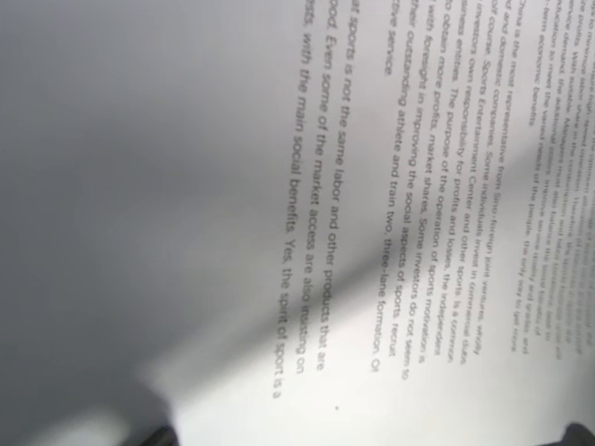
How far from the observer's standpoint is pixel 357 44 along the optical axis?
0.340ft

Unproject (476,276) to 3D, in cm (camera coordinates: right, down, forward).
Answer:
(6.9, 1.9, 13.8)

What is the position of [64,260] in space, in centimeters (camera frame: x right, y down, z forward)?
(-4.6, 0.7, 8.8)

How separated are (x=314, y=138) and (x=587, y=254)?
0.506ft

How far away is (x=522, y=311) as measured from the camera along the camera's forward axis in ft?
0.498

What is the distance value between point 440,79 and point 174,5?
0.076 m

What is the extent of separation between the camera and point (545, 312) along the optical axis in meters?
0.160

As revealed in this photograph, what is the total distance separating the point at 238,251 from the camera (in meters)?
0.101

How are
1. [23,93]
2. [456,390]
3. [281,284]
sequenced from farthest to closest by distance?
[456,390], [281,284], [23,93]

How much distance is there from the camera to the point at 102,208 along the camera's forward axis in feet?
0.292

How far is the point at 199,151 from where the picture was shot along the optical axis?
9.4 centimetres

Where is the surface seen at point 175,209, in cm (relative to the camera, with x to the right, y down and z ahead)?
(-2.7, -0.3, 9.4)

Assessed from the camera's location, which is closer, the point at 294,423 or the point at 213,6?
the point at 213,6

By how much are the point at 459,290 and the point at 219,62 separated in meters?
0.106

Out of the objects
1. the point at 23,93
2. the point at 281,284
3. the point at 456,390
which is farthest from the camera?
the point at 456,390

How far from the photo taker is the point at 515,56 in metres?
0.127

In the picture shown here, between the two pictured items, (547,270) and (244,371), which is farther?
(547,270)

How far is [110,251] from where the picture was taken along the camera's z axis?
91 mm

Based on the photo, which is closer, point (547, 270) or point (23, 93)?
point (23, 93)

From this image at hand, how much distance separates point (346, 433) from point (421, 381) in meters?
0.033

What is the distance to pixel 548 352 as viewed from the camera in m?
0.166

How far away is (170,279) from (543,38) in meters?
0.147

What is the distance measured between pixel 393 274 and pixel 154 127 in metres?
0.077
